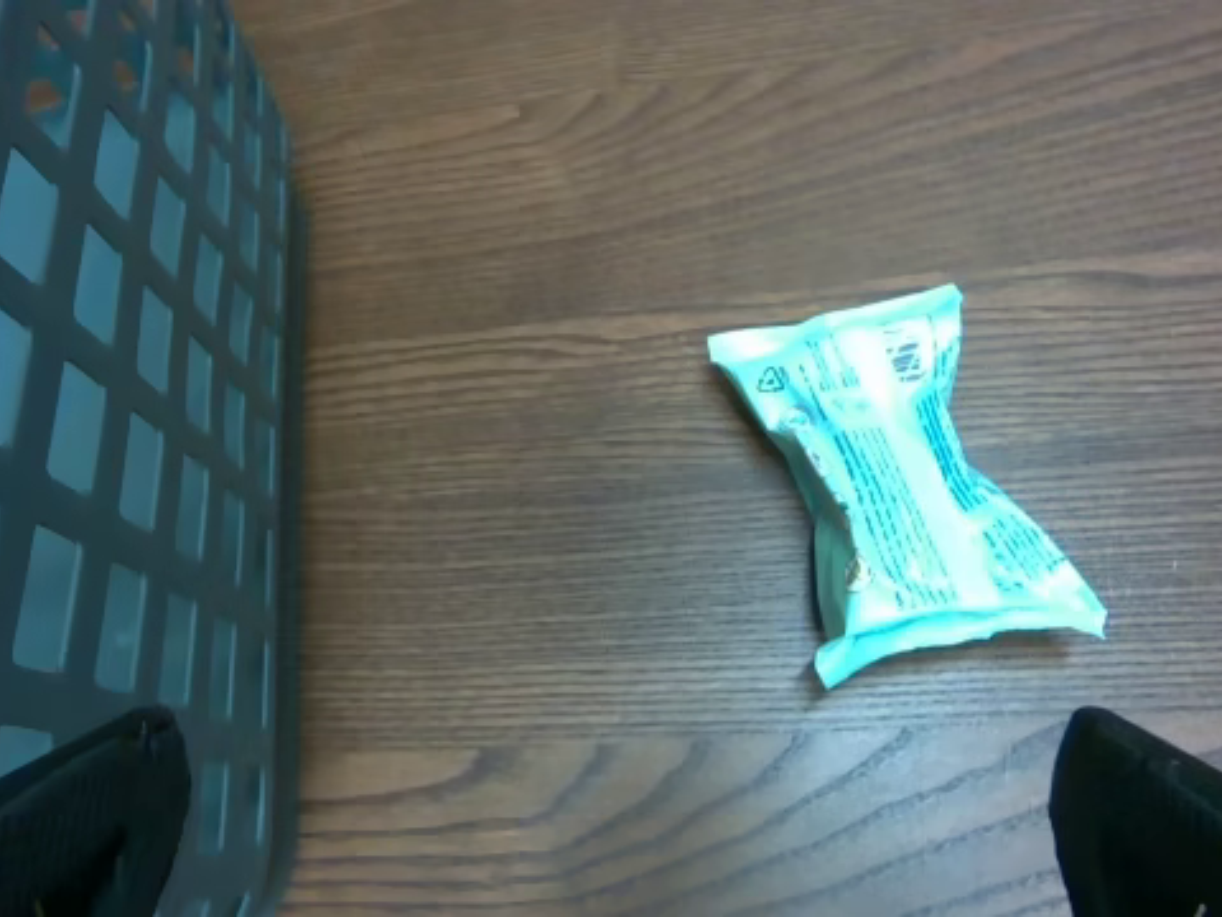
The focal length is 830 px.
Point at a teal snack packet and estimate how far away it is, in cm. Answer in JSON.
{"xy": [943, 571], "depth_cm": 23.5}
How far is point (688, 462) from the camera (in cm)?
29.8
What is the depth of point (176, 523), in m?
0.20
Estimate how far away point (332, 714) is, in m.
0.28
